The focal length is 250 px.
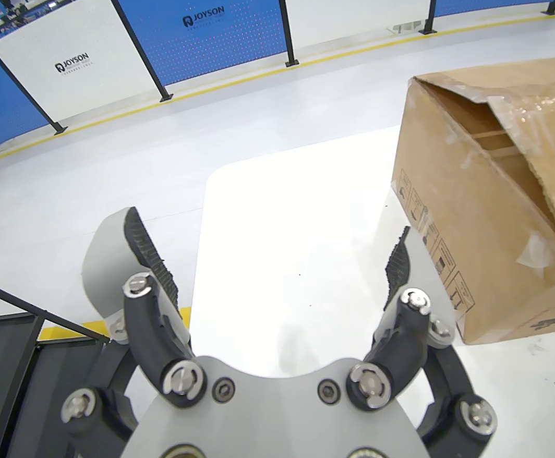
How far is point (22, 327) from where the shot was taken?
788 mm

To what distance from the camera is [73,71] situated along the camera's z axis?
2.33 m

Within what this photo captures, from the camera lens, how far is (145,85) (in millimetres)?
2528

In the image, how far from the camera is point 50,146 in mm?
2523

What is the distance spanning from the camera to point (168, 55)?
7.650 ft

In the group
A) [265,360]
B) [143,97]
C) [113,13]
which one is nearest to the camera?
[265,360]

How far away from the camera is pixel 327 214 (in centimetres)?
37.2

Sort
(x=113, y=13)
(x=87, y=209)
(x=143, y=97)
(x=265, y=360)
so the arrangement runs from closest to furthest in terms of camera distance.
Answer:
1. (x=265, y=360)
2. (x=87, y=209)
3. (x=113, y=13)
4. (x=143, y=97)

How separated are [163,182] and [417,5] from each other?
2900 millimetres

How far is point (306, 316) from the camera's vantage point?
29.1 centimetres

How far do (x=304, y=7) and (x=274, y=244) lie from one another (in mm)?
2770

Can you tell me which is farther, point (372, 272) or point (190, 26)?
point (190, 26)

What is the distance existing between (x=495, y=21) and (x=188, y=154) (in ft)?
11.02

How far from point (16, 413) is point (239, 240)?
1.31 metres

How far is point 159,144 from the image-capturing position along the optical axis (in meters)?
2.04

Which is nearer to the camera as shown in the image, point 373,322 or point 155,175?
point 373,322

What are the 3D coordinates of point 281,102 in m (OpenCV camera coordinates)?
(0.034, -1.071, 2.053)

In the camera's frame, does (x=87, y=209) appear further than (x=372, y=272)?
Yes

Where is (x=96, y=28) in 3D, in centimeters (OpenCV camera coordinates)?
(-170.1, -187.5, 207.4)

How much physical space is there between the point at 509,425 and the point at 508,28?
352.6cm

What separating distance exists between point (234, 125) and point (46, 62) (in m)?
2.19

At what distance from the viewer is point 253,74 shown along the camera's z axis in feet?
8.29

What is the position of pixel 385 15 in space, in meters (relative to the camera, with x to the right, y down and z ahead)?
(1.063, -2.092, 2.262)
